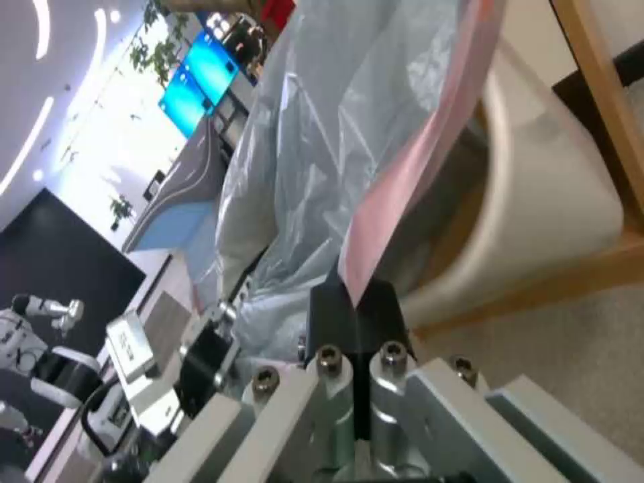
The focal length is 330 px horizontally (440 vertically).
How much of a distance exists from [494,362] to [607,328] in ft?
0.519

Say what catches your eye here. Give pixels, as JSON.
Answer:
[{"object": "rounded cream-beige plastic trash can", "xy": [550, 194]}]

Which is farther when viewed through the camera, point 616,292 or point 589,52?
point 616,292

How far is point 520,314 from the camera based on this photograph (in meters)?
0.553

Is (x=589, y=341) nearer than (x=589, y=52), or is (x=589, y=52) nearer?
(x=589, y=52)

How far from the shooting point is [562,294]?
51.5 centimetres

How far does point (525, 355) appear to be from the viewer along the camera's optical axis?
20.43 inches

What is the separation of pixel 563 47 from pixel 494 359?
14.75 inches

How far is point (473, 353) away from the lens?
0.587 metres

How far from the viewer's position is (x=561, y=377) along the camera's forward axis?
470mm

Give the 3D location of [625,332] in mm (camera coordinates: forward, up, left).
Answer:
(438, -91, -410)

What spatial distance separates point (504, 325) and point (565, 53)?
0.352m

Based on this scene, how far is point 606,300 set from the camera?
46.9cm

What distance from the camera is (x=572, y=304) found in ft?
1.644

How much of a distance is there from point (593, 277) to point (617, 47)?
1.184 feet

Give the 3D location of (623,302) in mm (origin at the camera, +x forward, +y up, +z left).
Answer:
(453, -62, -422)

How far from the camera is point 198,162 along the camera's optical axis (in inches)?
170.80
